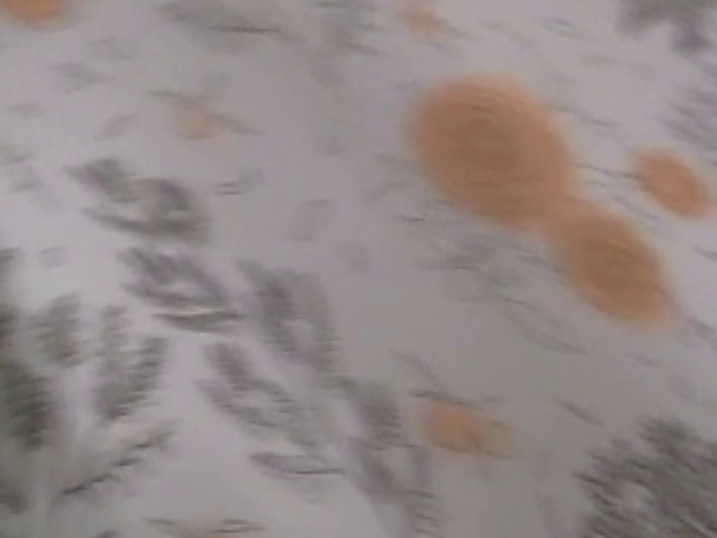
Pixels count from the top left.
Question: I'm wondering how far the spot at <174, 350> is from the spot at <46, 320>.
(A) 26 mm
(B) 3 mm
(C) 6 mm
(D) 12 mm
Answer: A

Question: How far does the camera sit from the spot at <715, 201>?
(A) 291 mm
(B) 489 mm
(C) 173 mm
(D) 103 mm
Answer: A

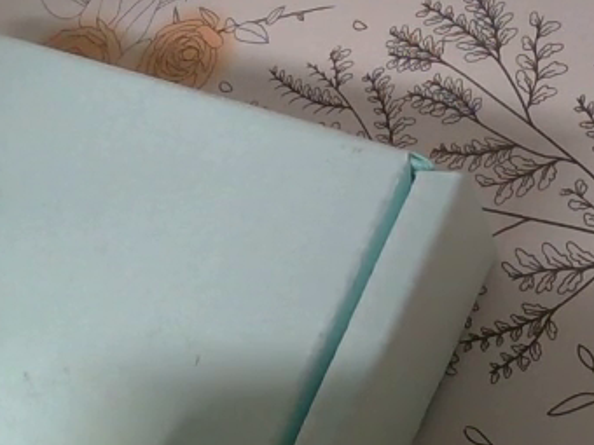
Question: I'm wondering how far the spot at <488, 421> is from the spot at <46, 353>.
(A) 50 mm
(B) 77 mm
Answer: B

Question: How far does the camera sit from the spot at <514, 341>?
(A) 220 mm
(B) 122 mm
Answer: B

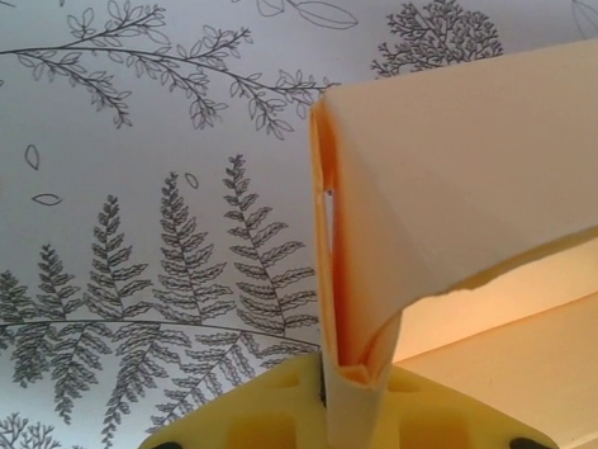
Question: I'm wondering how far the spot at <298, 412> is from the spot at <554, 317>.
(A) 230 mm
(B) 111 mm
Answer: B

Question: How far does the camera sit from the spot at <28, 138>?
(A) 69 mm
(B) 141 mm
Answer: B

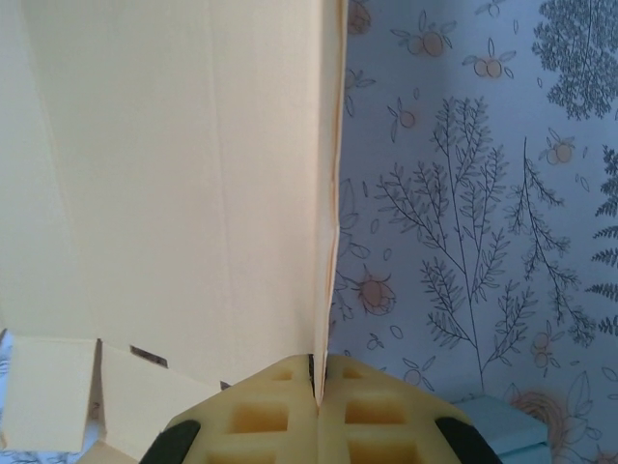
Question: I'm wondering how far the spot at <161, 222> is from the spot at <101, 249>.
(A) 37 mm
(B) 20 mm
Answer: A

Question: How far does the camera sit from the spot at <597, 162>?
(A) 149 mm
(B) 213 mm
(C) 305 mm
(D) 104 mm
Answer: B

